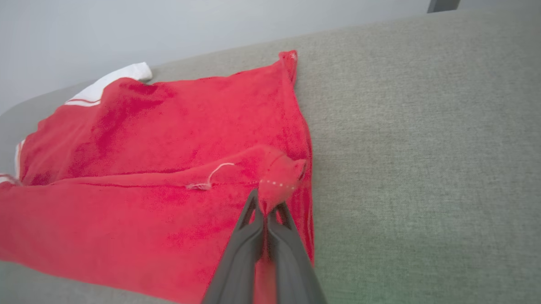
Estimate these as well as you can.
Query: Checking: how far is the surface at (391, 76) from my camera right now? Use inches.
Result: ~8.4 in.
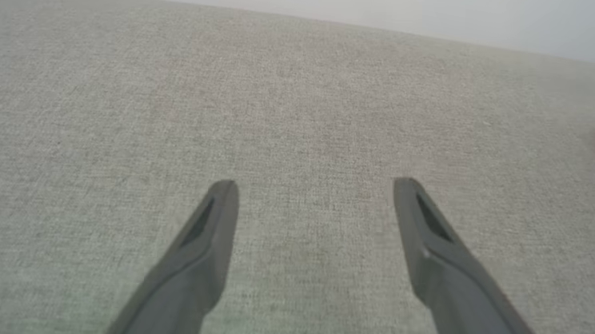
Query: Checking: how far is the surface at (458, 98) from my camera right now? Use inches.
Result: ~10.4 in.
